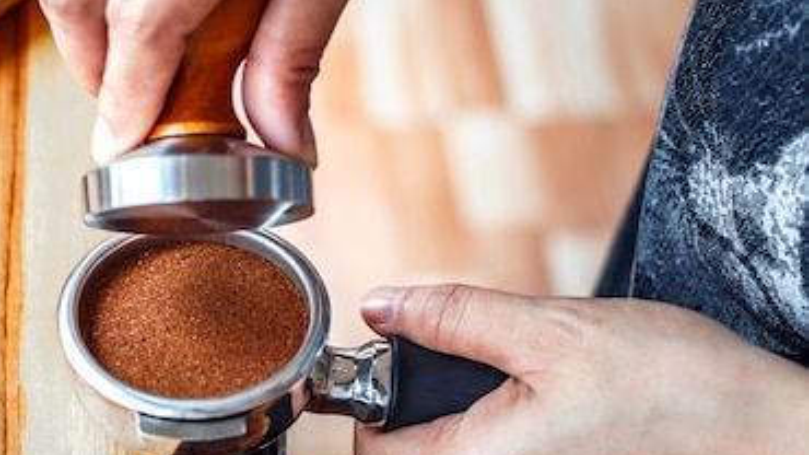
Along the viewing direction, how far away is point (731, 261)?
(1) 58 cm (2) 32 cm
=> 1
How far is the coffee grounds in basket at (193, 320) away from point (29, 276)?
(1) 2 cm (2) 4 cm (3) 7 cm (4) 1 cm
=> 3
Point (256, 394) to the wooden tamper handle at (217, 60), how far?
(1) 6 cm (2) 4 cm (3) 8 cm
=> 3
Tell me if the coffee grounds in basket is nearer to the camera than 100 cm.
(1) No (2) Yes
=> 2
